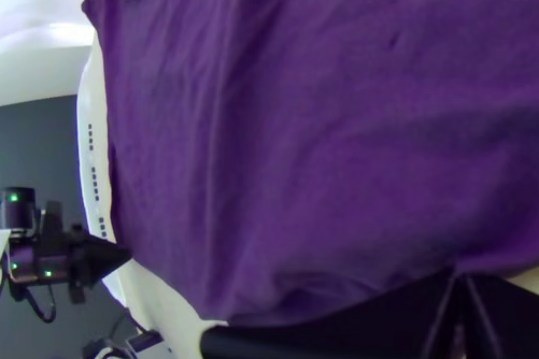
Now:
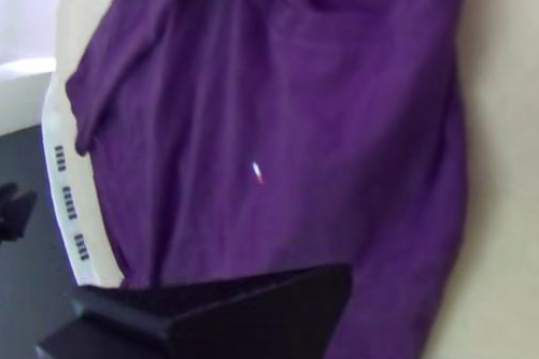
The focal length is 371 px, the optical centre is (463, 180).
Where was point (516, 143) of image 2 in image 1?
out of view
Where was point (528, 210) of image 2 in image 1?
out of view
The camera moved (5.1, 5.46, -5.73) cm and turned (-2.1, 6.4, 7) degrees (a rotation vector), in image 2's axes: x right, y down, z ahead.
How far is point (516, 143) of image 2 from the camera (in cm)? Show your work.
Match in image 1: out of view, so can't triangulate
Estimated depth ~ 15.8 cm
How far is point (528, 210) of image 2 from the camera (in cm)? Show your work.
Match in image 1: out of view, so can't triangulate
Estimated depth ~ 16.4 cm
